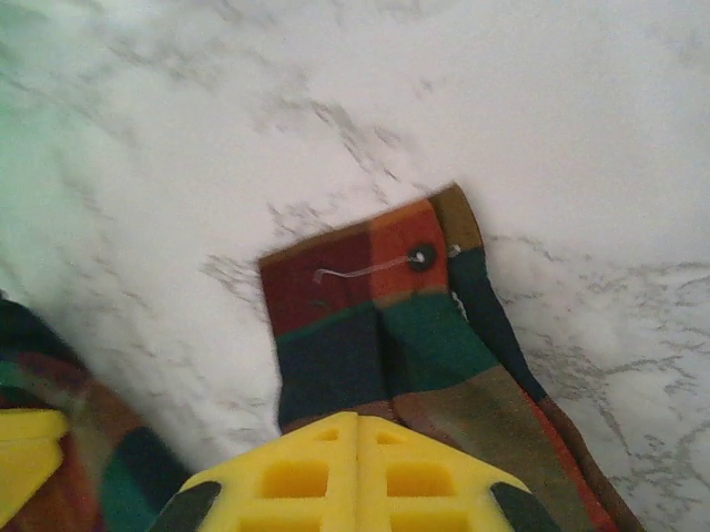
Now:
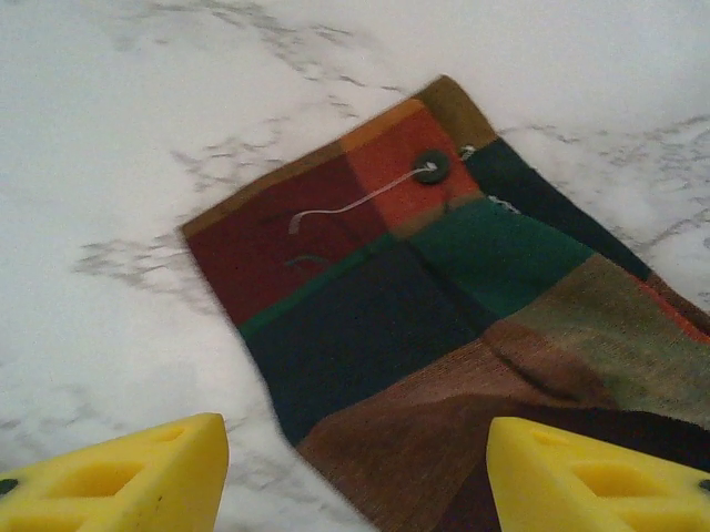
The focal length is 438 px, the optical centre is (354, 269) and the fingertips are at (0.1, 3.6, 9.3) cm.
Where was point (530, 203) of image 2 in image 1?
[478, 307]
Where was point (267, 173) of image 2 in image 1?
[319, 234]
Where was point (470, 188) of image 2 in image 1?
[440, 283]
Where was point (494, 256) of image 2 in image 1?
[430, 342]
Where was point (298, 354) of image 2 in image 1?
[300, 368]
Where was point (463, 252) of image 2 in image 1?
[415, 332]
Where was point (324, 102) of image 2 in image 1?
[369, 188]
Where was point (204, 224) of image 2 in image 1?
[273, 260]
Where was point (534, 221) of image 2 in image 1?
[466, 324]
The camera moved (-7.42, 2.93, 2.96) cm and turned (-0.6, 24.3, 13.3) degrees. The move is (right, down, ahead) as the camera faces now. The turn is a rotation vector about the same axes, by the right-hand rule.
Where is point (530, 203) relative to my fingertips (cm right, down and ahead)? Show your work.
In image 1: (478, 307)
Lens distortion: small
Corrected for the turn = (478, 307) rotated by (0.6, -24.3, -13.3) degrees = (295, 294)
Parallax in x = 295 − 530 = -235 px
Pixels from centre = 295 − 354 = -59 px
Depth = (focal length × move right − pixels from centre × move ahead) / parallax = (438 × (-7.42) − (-59) × 2.96) / (-235) = (-3249.96 − (-174.64)) / (-235) = -3075.32 / (-235) = 13.1 cm
Right of the camera = (x − centre x) × depth / focal length = (530 − 354) × 13.1 / 438 = 5.3 cm
Down from the camera = (y − centre y) × depth / focal length = (203 − 269) × 13.1 / 438 = -2.0 cm
Offset = (right, down, depth) − fingertips = (5.3, -2.0, 13.1) − (0.1, 3.6, 9.3) = (5.2, -5.6, 3.8) cm
Between the fingers? no
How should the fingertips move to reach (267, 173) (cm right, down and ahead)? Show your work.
In image 1: (319, 234)
Lens distortion: small
Corrected for the turn = (319, 234) rotated by (0.6, -24.3, -13.3) degrees = (105, 258)
Parallax in x = 105 − 267 = -162 px
Pixels from centre = 105 − 354 = -249 px
Depth = (focal length × move right − pixels from centre × move ahead) / parallax = (438 × (-7.42) − (-249) × 2.96) / (-162) = (-3249.96 − (-737.04)) / (-162) = -2512.92 / (-162) = 15.5 cm
Right of the camera = (x − centre x) × depth / focal length = (267 − 354) × 15.5 / 438 = -3.1 cm
Down from the camera = (y − centre y) × depth / focal length = (173 − 269) × 15.5 / 438 = -3.4 cm
Offset = (right, down, depth) − fingertips = (-3.1, -3.4, 15.5) − (0.1, 3.6, 9.3) = (-3.2, -7.0, 6.2) cm
Between the fingers? no
